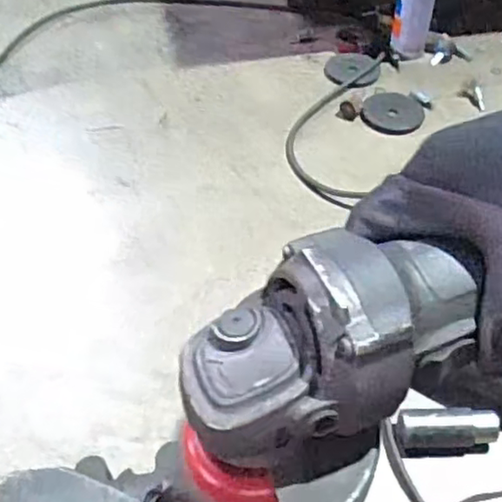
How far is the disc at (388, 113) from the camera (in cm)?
97.5
